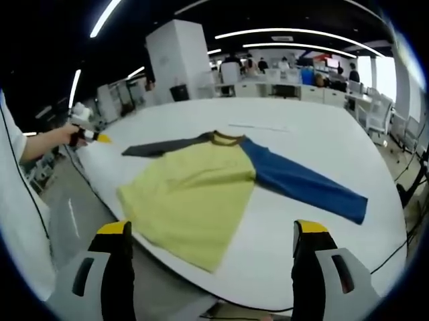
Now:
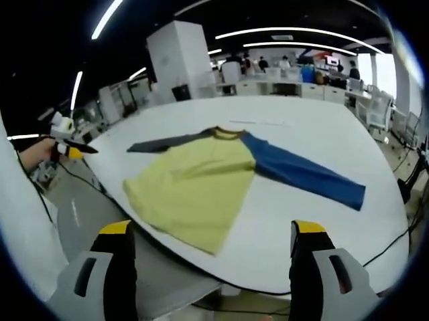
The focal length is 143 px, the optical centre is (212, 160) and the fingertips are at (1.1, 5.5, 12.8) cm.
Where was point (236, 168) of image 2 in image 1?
[235, 178]
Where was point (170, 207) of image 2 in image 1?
[165, 220]
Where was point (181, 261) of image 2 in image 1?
[177, 277]
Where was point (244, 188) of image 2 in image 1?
[244, 200]
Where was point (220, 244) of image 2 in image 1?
[217, 260]
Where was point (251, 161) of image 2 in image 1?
[251, 171]
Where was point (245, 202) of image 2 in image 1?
[244, 215]
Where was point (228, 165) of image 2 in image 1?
[226, 174]
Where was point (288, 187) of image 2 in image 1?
[290, 200]
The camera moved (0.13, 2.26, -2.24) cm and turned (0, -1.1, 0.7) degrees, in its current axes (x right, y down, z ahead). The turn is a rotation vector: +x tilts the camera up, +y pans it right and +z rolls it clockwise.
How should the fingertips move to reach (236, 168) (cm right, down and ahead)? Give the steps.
Match in image 1: (235, 178)
Lens distortion: small
Without the rotation = (235, 178) rotated by (0, 1.1, -0.7) degrees = (238, 178)
Disparity in y = 178 - 168 = 10 px
Pixels from centre = 178 - 160 = 18 px
Depth = (focal length * move down - pixels from centre * move ahead) / disparity = (143 * 2.26 - 18 * (-2.24)) / 10 = (323.18 - (-40.32)) / 10 = 363.5 / 10 = 36.4 cm
Right of the camera: about 6.4 cm
Down from the camera: about 1.9 cm
From the fingertips = (right, down, depth) - fingertips = (6.4, 1.9, 36.4) - (1.1, 5.5, 12.8) = (5.3, -3.6, 23.6) cm
Between the fingers? no
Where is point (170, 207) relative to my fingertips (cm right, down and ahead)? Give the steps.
Match in image 1: (165, 220)
Lens distortion: too large to triangulate
Depth by eye: about 30.3 cm
Right of the camera: about -9.5 cm
Down from the camera: about 10.7 cm
From the fingertips = (right, down, depth) - fingertips = (-9.5, 10.7, 30.3) - (1.1, 5.5, 12.8) = (-10.6, 5.2, 17.5) cm
Between the fingers? no
